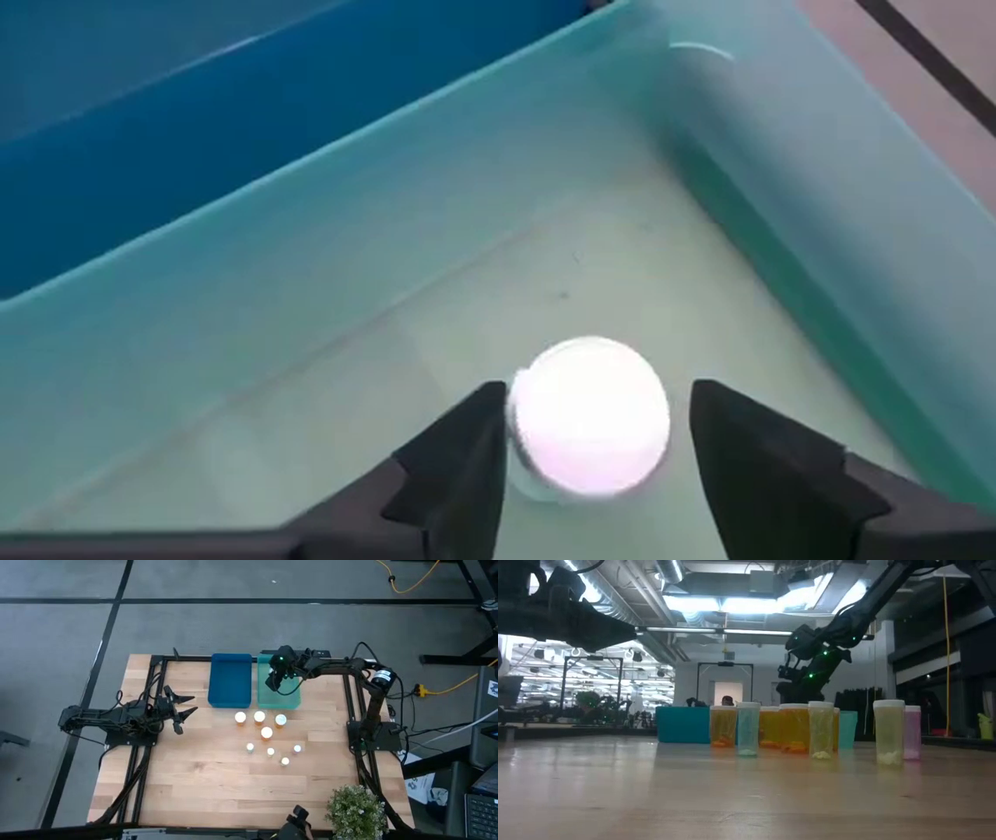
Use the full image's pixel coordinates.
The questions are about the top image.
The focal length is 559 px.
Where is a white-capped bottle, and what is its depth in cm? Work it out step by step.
Position in the image: (587, 420)
Endpoints: (588, 337), (588, 501)
Span in the image = 501 − 337 = 164 px
Real span ≈ 2.5 cm
Distance from the camera = focal length × real span / span in the image = 559 × 2.5 / 164 = 8.5 cm
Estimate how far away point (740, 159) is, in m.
0.145
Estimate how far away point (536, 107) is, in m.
0.141
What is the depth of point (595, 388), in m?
0.087
